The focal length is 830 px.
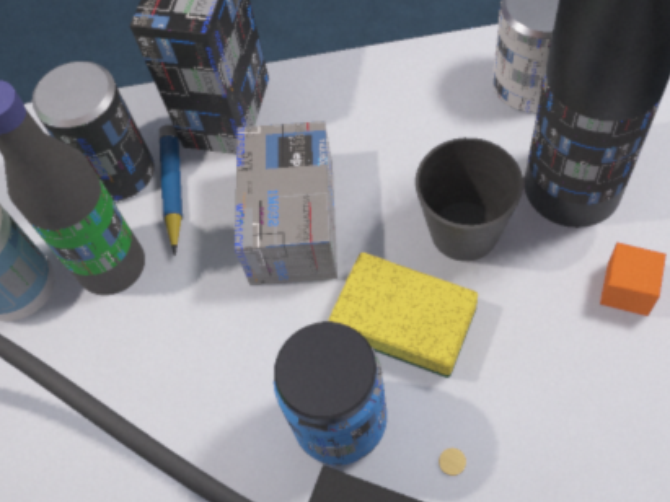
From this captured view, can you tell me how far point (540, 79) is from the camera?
72.7 centimetres

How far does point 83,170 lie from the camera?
0.613m

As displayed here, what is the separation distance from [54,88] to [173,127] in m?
0.130

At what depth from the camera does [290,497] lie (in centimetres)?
63.4

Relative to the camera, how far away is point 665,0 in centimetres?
49.5

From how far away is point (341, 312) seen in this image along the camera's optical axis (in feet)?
2.185

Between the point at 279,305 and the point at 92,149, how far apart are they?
0.655 feet

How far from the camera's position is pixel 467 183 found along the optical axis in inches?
28.05

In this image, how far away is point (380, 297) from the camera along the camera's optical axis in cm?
66.9

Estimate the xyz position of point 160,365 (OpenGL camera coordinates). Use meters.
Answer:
(-0.141, -0.093, -0.693)

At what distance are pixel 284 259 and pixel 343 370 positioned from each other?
15.2 centimetres

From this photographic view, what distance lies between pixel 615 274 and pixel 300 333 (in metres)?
0.260

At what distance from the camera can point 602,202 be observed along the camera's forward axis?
0.681 meters

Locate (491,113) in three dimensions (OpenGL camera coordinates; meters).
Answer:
(0.148, 0.130, -0.780)

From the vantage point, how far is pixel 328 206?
26.39 inches

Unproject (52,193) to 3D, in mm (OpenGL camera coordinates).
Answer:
(-196, 41, -596)
